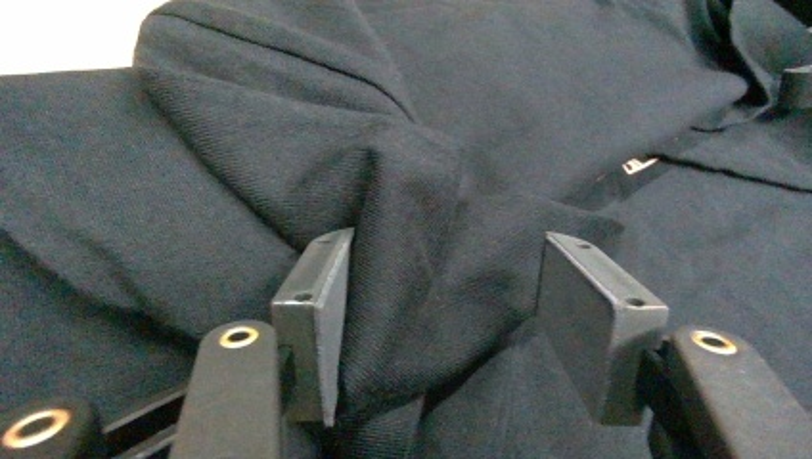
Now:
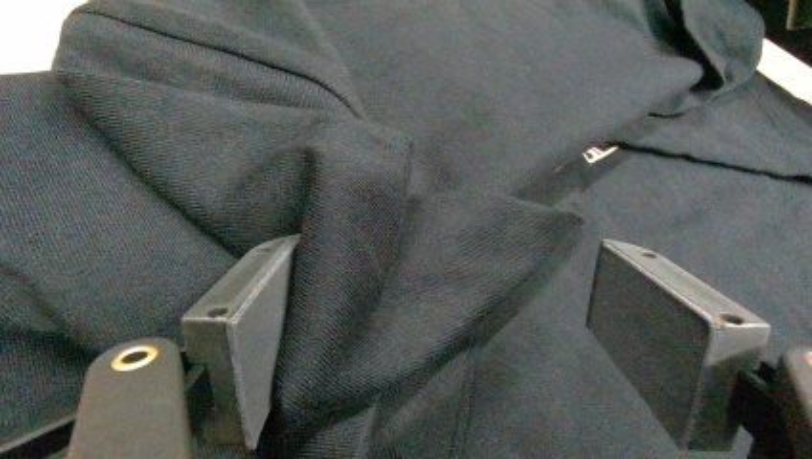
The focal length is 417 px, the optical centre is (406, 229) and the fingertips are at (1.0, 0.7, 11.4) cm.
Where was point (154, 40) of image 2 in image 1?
[224, 41]
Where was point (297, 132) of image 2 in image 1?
[357, 133]
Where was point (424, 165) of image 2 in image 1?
[472, 169]
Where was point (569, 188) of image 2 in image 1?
[609, 197]
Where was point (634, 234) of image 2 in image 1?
[674, 246]
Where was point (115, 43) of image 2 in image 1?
[189, 43]
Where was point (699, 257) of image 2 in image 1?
[739, 273]
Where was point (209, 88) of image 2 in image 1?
[274, 88]
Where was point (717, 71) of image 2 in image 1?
[762, 87]
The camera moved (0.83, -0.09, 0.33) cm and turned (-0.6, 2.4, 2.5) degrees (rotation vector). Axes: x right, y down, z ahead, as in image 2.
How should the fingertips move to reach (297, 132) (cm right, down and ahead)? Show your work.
Match in image 1: (357, 133)
Lens distortion: small
With the camera's turn undone = (357, 133) rotated by (0.6, -2.4, -2.5) degrees = (335, 130)
Disparity in x = 335 - 297 = 38 px
Pixels from centre = 335 - 406 = -71 px
Depth = (focal length × move right - pixels from centre × move ahead) / disparity = (417 × 0.83 - (-71) × 0.33) / 38 = (346.11 - (-23.43)) / 38 = 369.54 / 38 = 9.7 cm
Right of the camera = (x - centre x) × depth / focal length = (297 - 406) × 9.7 / 417 = -2.5 cm
Down from the camera = (y - centre y) × depth / focal length = (132 - 229) × 9.7 / 417 = -2.3 cm
From the fingertips = (right, down, depth) - fingertips = (-2.5, -2.3, 9.7) - (1.0, 0.7, 11.4) = (-3.5, -3.0, -1.7) cm
Between the fingers? no
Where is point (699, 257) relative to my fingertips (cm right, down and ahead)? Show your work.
Match in image 1: (739, 273)
Lens distortion: small
With the camera's turn undone = (739, 273) rotated by (0.6, -2.4, -2.5) degrees = (712, 254)
Disparity in x = 712 - 699 = 13 px
Pixels from centre = 712 - 406 = 306 px
Depth = (focal length × move right - pixels from centre × move ahead) / disparity = (417 × 0.83 - 306 × 0.33) / 13 = (346.11 - 100.98) / 13 = 245.13 / 13 = 18.9 cm
Right of the camera ≈ 13.5 cm
Down from the camera ≈ 1.2 cm
From the fingertips = (right, down, depth) - fingertips = (13.5, 1.2, 18.9) - (1.0, 0.7, 11.4) = (12.5, 0.5, 7.5) cm
Between the fingers? no
